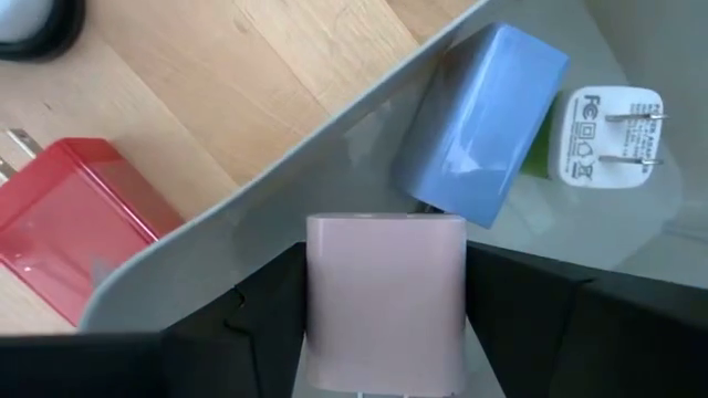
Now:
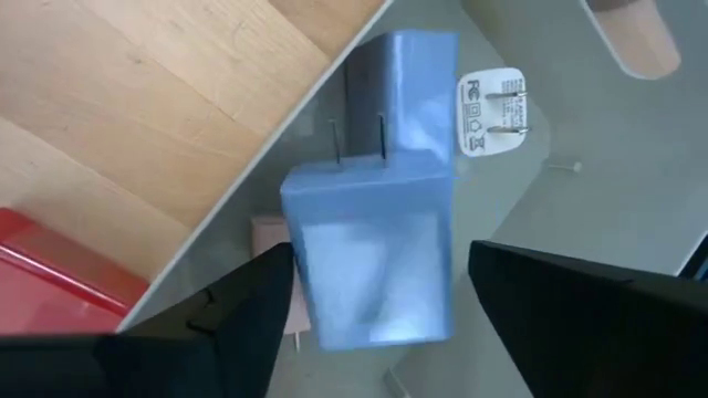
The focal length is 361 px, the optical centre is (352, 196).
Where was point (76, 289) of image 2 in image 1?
[135, 225]
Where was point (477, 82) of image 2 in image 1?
[597, 98]
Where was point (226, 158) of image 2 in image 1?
[301, 137]
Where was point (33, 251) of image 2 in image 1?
[110, 180]
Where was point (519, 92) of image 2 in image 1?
[654, 114]
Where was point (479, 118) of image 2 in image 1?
[591, 142]
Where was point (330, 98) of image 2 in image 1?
[420, 98]
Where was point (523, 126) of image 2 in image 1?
[651, 159]
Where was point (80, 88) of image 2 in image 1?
[188, 46]
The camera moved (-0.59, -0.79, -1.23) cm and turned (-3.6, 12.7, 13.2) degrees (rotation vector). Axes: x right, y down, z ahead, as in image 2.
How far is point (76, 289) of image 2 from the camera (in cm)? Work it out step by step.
Same point in image 1: (135, 225)
Lens distortion: small
With the camera's turn undone = (135, 225) rotated by (3.6, -12.7, -13.2) degrees = (23, 273)
Disparity in x = 23 - 76 = -53 px
Pixels from centre = 23 - 352 = -329 px
Depth = (focal length * move right - pixels from centre * move ahead) / disparity = (361 * (-0.59) - (-329) * (-1.23)) / (-53) = (-212.99 - 404.67) / (-53) = -617.66 / (-53) = 11.7 cm
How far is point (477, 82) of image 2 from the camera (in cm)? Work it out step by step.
Same point in image 1: (597, 98)
Lens distortion: small
With the camera's turn undone = (597, 98) rotated by (3.6, -12.7, -13.2) degrees = (471, 45)
Disparity in y = 45 - 82 = -37 px
Pixels from centre = 45 - 196 = -151 px
Depth = (focal length * move down - pixels from centre * move ahead) / disparity = (361 * (-0.79) - (-151) * (-1.23)) / (-37) = (-285.19 - 185.73) / (-37) = -470.92 / (-37) = 12.7 cm
